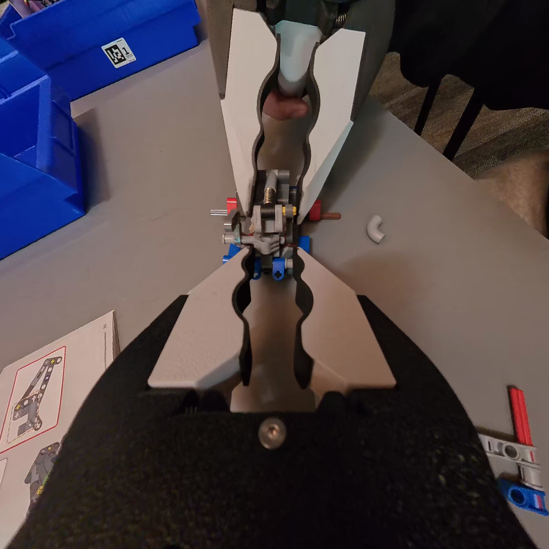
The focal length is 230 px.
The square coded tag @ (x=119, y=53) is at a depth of 389 mm.
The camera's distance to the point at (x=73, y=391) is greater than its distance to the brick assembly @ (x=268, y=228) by 32 mm.
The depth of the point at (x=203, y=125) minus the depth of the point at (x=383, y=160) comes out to 72 mm.
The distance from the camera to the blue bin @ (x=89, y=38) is 363 mm.
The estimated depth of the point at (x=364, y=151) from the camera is 200 mm.
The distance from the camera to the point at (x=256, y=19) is 118 mm.
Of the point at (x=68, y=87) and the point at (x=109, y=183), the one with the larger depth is the point at (x=68, y=87).
